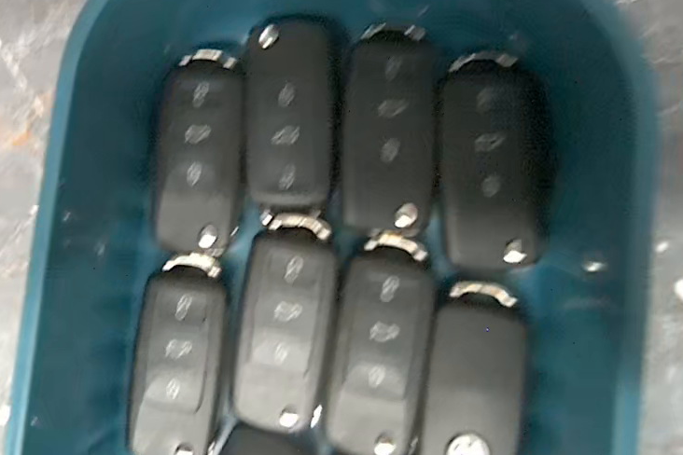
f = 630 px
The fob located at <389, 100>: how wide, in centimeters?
Just about 3.1cm.

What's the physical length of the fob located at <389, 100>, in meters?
It's about 0.065m long.

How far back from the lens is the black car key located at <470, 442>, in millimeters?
Looks like 205mm.

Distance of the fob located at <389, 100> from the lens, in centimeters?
Estimated at 21.6cm.

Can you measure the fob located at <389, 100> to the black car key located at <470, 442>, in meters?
roughly 0.109m

